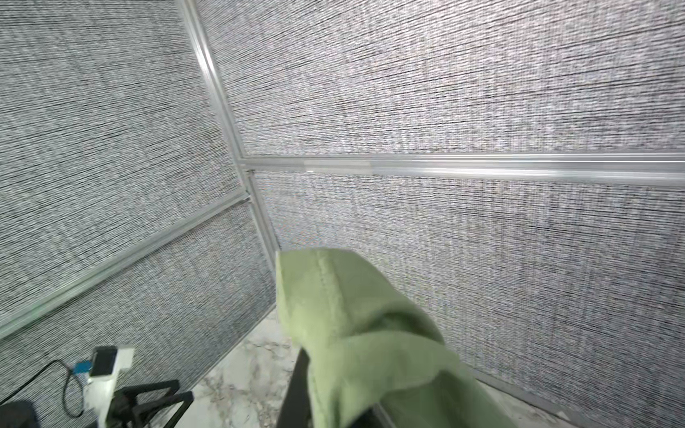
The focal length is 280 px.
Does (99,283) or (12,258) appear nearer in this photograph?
(12,258)

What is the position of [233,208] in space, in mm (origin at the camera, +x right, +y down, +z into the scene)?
(-353, -17, 872)

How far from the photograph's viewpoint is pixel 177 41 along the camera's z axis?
69.1 cm

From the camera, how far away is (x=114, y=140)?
2.016 ft

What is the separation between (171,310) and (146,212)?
0.886ft

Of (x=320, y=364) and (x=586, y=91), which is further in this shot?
(x=586, y=91)

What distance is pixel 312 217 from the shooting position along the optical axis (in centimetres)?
79.7

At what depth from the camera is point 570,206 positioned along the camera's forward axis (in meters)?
0.42

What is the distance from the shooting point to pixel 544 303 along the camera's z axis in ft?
1.69

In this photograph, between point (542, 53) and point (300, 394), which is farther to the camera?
point (542, 53)

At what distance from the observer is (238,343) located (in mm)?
855

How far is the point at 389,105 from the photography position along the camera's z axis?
503mm

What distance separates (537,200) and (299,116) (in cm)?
49.3

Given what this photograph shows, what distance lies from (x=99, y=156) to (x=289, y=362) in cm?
66.7

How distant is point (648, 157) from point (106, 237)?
38.18 inches

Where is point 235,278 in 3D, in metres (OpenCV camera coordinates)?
(-0.359, 0.198, 0.906)

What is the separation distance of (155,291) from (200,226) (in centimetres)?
19.3

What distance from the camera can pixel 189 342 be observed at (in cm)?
80.6

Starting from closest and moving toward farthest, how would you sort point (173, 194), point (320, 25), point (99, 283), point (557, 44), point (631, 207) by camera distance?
point (557, 44)
point (631, 207)
point (320, 25)
point (99, 283)
point (173, 194)

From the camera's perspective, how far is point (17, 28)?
479mm

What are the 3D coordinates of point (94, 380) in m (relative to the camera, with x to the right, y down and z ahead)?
(-0.334, 0.210, 0.361)

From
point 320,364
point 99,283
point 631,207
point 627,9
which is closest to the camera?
point 320,364

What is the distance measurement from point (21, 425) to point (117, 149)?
1.712 feet
